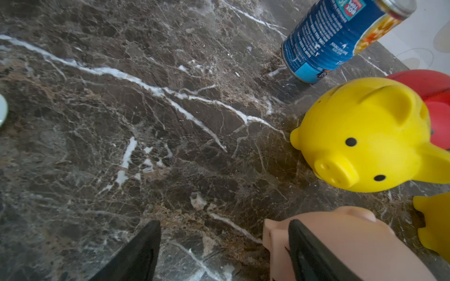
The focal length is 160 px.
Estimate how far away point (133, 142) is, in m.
0.14
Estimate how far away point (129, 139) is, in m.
0.14
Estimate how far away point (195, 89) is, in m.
0.18
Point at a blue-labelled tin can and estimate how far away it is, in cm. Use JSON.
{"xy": [341, 25], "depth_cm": 17.3}
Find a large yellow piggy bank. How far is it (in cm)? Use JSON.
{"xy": [361, 137], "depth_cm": 12.7}
